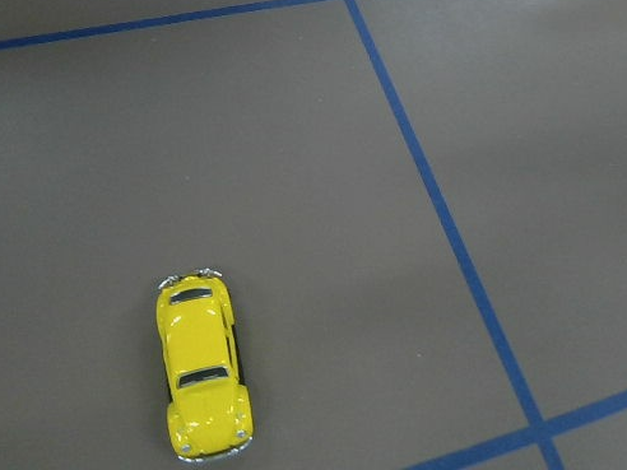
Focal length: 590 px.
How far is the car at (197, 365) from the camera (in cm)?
33.9
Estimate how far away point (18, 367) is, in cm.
36.4
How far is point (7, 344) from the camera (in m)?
0.371
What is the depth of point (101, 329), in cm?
38.1
